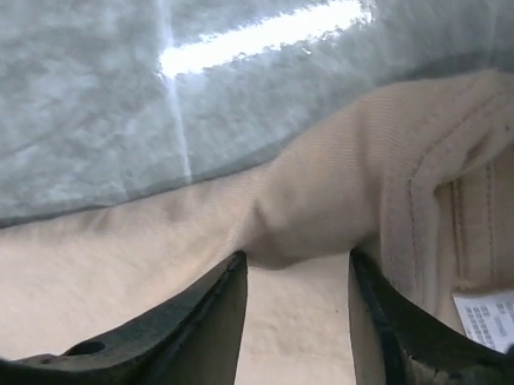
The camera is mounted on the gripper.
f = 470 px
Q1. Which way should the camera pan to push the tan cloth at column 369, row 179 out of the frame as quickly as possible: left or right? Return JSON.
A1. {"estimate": "left"}

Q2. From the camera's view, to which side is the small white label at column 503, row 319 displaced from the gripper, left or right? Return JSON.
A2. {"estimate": "right"}

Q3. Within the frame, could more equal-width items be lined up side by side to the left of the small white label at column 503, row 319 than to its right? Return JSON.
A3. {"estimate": "yes"}

